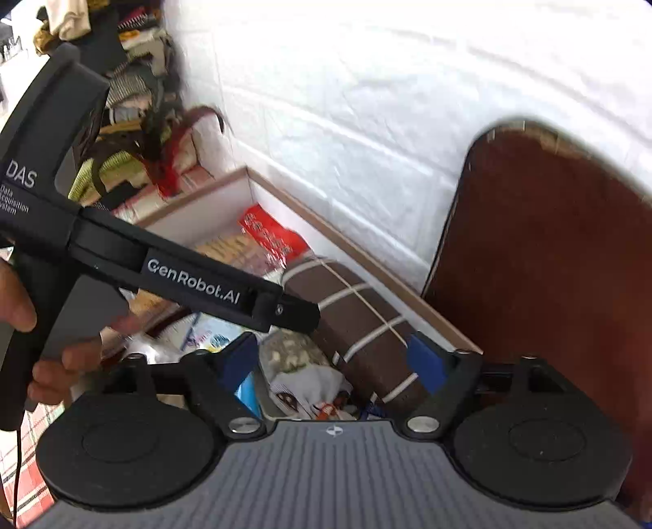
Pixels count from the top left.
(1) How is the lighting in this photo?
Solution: Bright, especially on the wall
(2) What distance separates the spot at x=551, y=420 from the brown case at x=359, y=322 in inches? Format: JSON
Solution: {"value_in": 6.5}
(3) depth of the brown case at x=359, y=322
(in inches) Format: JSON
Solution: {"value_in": 8.2}
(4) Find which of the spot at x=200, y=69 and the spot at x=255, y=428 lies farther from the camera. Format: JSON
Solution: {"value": "spot at x=200, y=69"}
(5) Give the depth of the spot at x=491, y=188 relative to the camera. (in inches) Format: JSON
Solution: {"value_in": 5.3}
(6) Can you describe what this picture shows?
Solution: A black and grey gripper held by a hand is over an open box of packets and a brown striped item, beside a white brick wall and a dark reddish-brown panel.
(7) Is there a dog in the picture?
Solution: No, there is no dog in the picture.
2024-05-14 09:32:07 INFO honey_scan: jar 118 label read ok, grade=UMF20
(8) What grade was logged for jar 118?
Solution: UMF20
